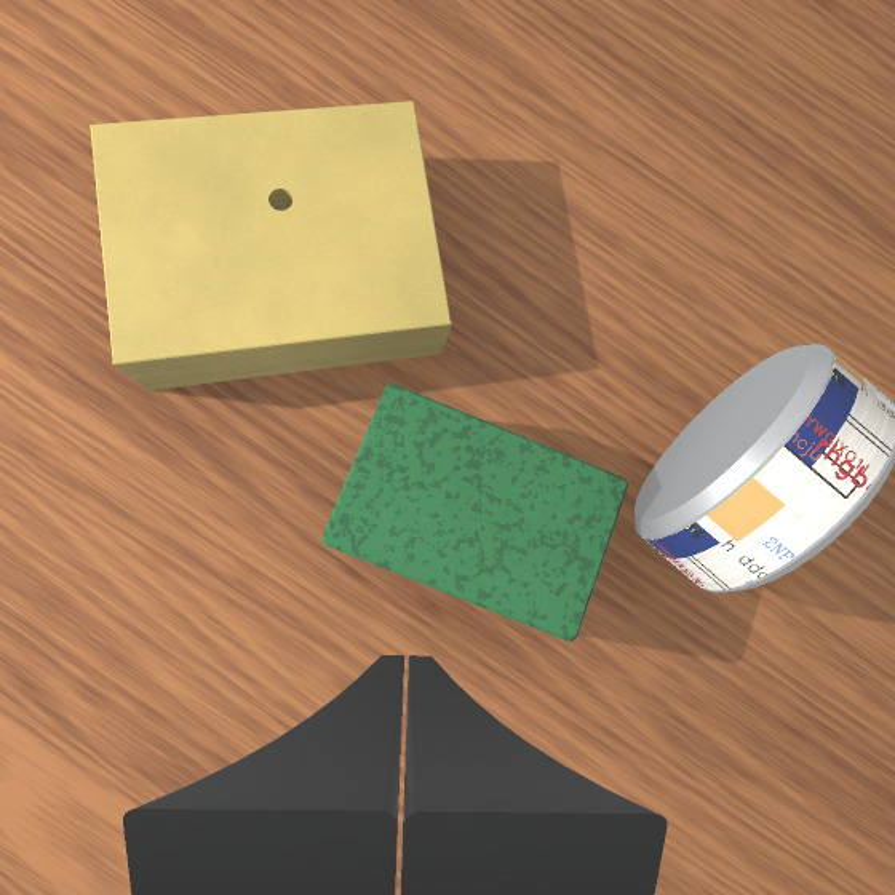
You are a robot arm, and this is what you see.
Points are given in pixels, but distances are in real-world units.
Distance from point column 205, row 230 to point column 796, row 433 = 7.7 inches
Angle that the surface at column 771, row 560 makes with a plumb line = 41°
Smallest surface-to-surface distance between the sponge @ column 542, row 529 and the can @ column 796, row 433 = 0.4 inches
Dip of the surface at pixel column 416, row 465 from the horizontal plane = 0°
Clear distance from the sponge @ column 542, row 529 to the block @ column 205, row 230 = 0.8 inches
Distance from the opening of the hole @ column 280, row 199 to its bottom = 0.5 inches
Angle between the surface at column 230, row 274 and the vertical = 90°
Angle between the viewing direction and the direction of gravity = 11°
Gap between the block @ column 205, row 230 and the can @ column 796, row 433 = 3.6 inches
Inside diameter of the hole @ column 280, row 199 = 0.3 inches
